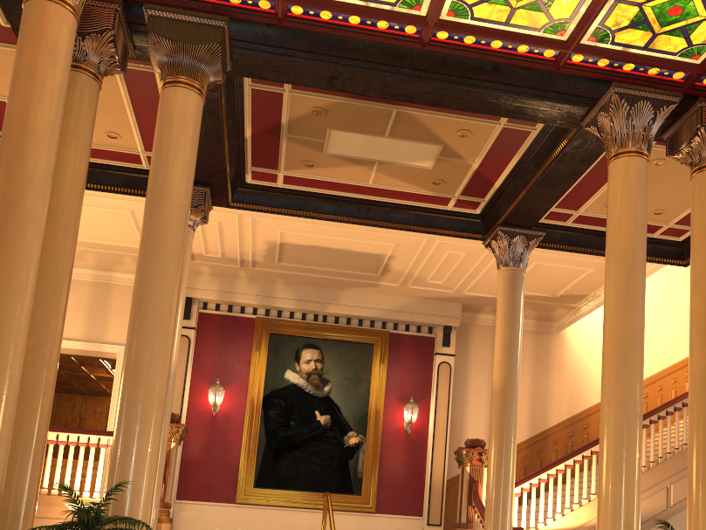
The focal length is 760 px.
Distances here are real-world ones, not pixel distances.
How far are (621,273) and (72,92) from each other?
474cm

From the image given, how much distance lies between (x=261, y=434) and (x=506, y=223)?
6.27 m

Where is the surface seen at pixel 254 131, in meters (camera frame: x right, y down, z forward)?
(-1.11, -1.44, 8.93)

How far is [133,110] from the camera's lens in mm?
8728

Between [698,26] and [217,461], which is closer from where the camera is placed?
[698,26]

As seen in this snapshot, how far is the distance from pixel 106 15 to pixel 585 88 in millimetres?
4170

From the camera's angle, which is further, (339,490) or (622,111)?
(339,490)

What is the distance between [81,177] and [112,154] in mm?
3581

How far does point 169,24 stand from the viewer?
6.57 meters

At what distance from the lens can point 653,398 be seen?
15.0m

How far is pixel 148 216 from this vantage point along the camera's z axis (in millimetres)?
6201

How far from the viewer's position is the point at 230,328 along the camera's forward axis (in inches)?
559

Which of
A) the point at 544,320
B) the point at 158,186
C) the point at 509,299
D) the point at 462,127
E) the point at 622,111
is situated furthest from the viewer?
the point at 544,320

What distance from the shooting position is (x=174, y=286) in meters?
6.07

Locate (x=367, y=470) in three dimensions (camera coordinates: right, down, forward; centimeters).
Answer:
(32, 375, 1359)

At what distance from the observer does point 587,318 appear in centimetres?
1545

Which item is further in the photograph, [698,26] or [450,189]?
[450,189]

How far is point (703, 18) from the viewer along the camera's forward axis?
6.53m

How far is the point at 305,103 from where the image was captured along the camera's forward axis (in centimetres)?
830

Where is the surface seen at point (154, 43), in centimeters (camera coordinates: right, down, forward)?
(-160, -173, 660)

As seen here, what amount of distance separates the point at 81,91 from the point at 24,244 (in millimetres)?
1772

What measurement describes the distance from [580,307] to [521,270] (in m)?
4.80

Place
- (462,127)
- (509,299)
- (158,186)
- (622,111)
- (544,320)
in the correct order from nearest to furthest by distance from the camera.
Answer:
(158,186)
(622,111)
(462,127)
(509,299)
(544,320)
